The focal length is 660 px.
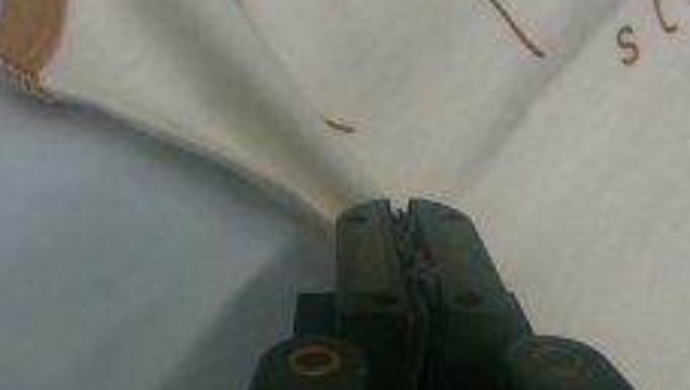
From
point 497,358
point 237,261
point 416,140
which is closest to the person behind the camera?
point 497,358

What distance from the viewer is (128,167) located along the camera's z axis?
117 mm

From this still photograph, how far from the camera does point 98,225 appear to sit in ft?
0.37

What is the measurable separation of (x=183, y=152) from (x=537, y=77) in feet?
0.24

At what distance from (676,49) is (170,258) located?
110mm

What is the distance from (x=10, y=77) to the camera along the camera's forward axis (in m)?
0.12

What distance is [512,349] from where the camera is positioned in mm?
73

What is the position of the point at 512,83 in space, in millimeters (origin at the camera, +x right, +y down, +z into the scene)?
(33, -22, 132)

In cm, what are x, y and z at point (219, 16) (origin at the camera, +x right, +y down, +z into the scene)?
(-2.0, -2.8, 10.6)

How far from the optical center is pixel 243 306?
106mm

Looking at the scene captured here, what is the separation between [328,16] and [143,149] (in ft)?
0.17

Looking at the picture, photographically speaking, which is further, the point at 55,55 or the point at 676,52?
the point at 676,52

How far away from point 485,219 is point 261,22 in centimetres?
5.9

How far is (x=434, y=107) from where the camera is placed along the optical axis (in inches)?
5.06

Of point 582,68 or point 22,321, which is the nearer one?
point 22,321

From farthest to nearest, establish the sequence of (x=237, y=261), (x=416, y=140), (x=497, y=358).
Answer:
1. (x=416, y=140)
2. (x=237, y=261)
3. (x=497, y=358)

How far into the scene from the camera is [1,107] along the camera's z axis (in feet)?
0.40

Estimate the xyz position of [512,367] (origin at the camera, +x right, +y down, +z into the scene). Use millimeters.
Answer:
(18, 19, 70)

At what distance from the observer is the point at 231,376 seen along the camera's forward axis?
0.344 ft

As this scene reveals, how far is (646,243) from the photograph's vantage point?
0.12 m

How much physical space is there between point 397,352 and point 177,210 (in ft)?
0.18

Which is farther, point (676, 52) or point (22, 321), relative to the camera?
point (676, 52)
